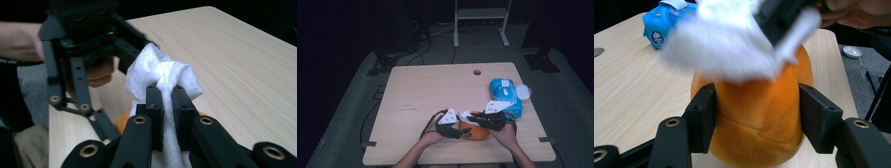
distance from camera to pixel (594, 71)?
0.284 m
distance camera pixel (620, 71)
0.283 m
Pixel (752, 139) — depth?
0.075 m
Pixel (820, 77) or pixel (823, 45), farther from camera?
Pixel (823, 45)
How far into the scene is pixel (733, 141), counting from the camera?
0.079 m
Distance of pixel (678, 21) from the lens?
0.276 m
